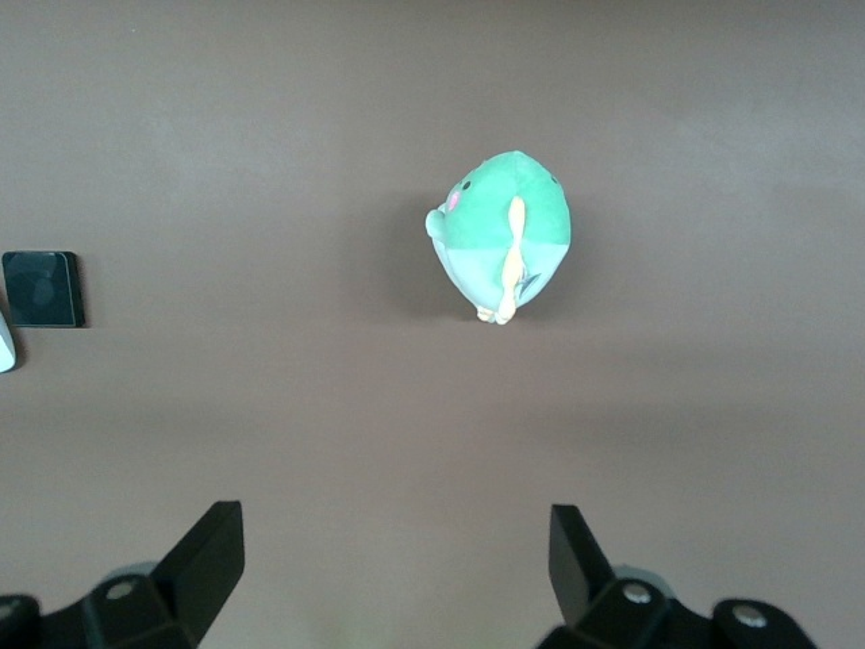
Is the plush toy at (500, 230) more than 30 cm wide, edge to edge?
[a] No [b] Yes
[a]
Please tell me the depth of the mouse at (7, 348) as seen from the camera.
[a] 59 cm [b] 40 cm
[a]
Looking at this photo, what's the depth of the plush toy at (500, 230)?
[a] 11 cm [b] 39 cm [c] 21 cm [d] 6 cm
[b]
